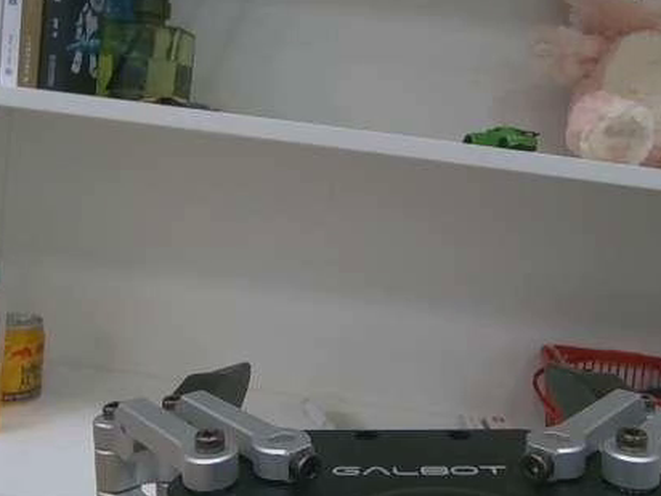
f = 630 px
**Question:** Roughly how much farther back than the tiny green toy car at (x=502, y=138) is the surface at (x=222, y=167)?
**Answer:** 21.7cm

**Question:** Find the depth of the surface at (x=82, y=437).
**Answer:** 68.4cm

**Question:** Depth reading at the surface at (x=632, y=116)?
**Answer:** 56.4cm

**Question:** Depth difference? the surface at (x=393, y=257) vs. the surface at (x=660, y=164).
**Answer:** 16.8cm

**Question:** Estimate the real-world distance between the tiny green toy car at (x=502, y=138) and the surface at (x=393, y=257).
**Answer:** 26.0cm

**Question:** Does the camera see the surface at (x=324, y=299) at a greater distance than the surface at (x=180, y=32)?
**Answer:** yes

